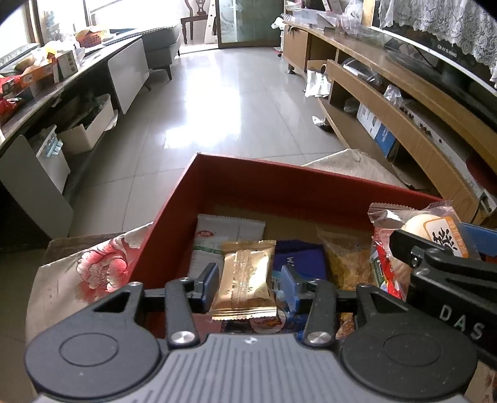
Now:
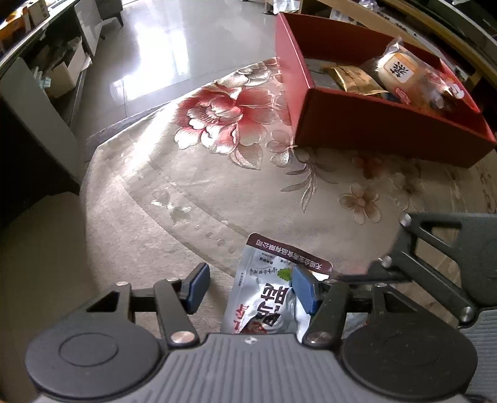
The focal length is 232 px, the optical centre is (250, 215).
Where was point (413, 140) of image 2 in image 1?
hidden
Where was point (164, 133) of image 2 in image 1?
[71, 279]
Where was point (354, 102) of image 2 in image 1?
hidden
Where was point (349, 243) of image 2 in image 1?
out of view
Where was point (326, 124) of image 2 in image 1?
hidden
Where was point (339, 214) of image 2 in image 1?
out of view
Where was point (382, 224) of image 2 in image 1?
out of view
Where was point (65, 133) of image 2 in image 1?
[60, 204]
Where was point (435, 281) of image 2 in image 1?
on the gripper
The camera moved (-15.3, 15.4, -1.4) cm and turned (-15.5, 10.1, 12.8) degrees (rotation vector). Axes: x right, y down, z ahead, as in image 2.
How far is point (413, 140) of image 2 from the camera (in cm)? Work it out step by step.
In image 1: hidden, so can't triangulate
Depth: about 18.4 cm
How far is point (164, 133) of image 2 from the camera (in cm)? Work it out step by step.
In image 1: (71, 279)
Lens distortion: too large to triangulate
Depth: about 20.5 cm
